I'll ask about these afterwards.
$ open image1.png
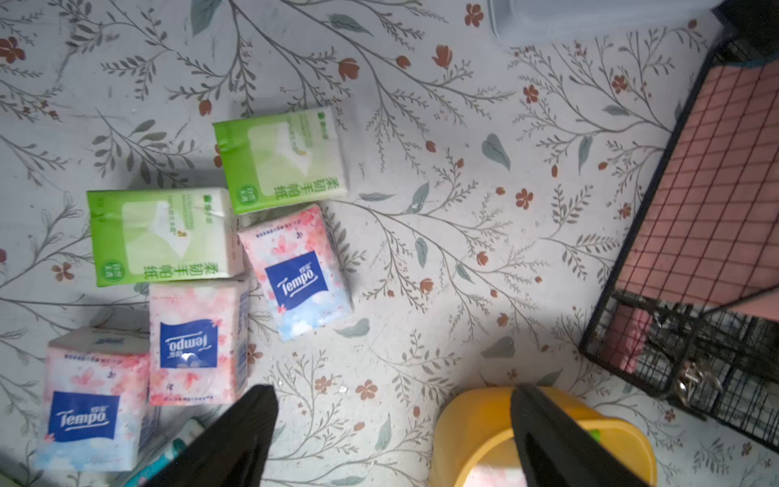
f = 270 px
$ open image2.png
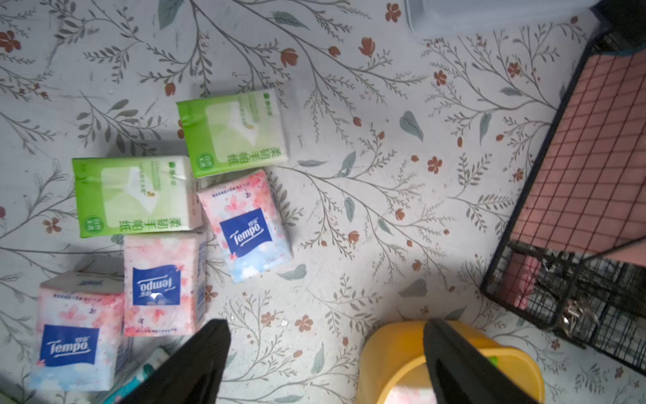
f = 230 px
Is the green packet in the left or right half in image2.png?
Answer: left
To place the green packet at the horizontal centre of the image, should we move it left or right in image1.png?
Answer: right
